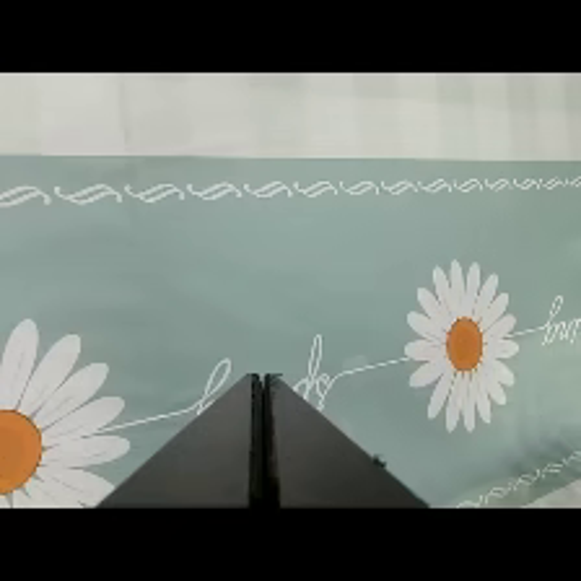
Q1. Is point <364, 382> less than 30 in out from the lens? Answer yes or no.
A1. yes

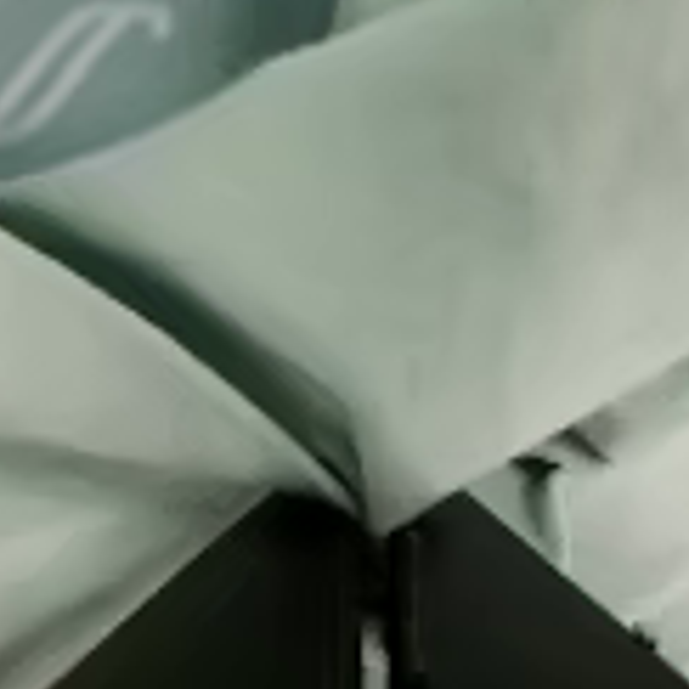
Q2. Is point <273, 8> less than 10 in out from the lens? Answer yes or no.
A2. yes

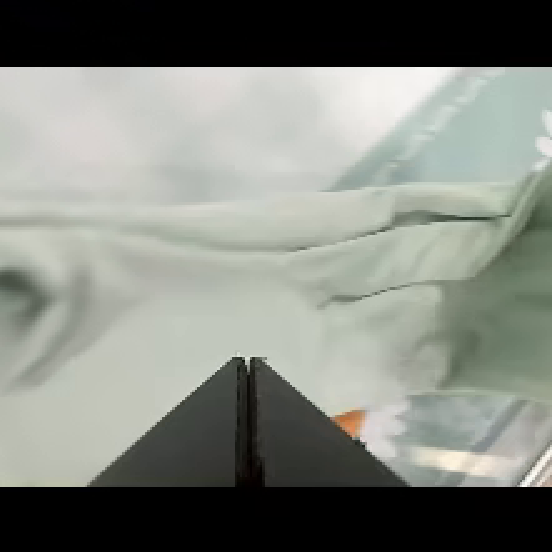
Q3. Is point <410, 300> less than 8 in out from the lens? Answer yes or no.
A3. no

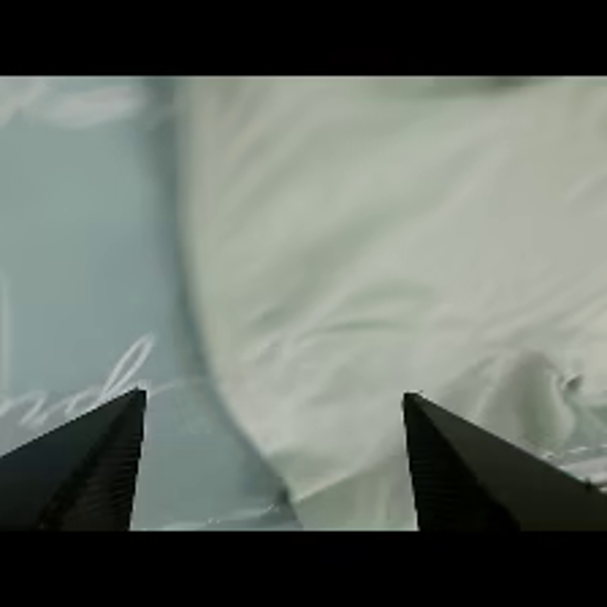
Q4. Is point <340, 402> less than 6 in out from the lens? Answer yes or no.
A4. no

